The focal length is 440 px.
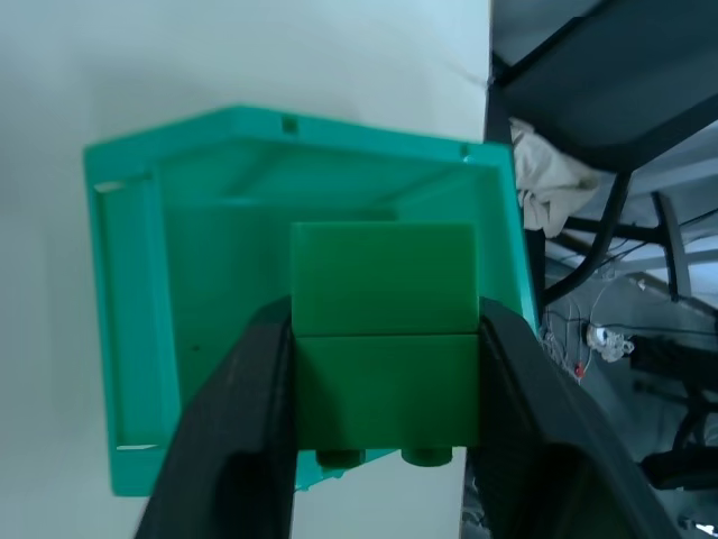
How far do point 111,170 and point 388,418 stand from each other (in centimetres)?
12.4

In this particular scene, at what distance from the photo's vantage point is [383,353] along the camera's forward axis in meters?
0.077

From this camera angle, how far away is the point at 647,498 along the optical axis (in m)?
0.051

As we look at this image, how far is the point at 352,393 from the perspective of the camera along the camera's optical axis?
0.077 meters

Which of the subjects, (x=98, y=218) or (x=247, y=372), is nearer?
(x=247, y=372)

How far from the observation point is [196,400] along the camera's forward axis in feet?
0.204

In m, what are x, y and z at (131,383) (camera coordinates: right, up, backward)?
(-0.072, -0.037, -0.144)

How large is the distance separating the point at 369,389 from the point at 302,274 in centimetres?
2.3

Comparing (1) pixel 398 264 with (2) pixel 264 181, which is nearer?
(1) pixel 398 264

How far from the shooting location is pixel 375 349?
0.077 m

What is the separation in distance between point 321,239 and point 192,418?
0.116 feet

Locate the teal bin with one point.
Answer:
(136, 327)

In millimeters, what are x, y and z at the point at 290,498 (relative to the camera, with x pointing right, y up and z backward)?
(-10, -36, -69)

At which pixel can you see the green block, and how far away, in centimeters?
(385, 341), 7.7 centimeters

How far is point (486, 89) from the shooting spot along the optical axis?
0.376m

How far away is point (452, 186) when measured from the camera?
251mm

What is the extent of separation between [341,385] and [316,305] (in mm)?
14

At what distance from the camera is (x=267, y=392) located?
62mm
